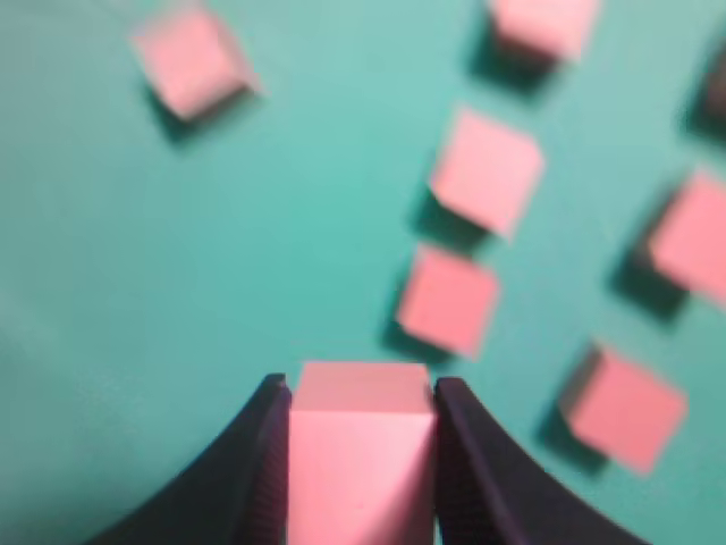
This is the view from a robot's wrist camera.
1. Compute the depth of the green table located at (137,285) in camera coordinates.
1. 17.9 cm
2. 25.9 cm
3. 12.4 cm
2.
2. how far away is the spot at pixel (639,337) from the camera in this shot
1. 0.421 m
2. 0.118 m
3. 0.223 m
3.
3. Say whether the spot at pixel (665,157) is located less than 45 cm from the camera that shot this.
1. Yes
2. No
1.
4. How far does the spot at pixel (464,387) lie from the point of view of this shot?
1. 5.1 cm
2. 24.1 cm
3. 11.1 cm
3.
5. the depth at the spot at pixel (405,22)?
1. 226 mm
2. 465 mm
1.
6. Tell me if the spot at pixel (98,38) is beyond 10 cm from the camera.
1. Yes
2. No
1.
